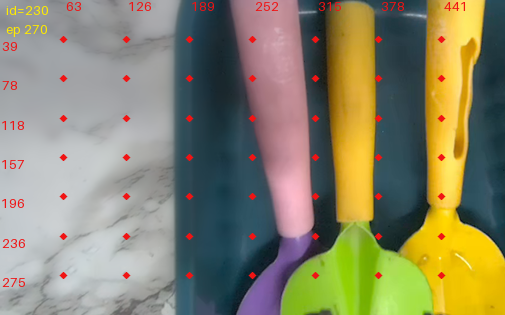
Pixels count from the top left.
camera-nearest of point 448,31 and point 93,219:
point 448,31
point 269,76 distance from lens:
163 mm
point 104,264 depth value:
217 mm
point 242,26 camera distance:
159 mm
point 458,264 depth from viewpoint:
192 mm
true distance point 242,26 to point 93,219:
113 mm
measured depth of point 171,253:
216 mm
